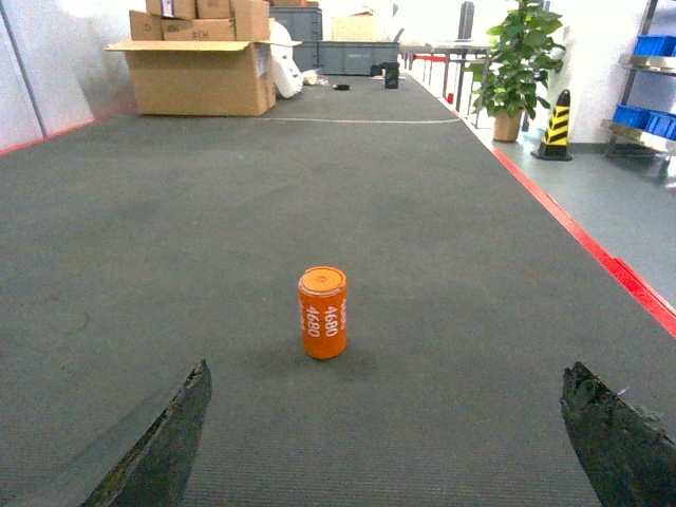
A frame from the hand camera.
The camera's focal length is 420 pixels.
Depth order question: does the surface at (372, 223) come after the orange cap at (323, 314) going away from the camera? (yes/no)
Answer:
Yes
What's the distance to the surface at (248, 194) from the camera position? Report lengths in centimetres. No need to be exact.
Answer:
Around 82 centimetres
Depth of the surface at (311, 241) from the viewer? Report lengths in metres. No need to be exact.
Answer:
Around 0.64 metres
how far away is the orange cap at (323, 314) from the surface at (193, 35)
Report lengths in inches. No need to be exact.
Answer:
Around 57 inches
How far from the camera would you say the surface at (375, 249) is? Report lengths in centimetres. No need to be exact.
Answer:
Around 62 centimetres
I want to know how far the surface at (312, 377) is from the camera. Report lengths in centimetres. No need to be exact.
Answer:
Around 39 centimetres
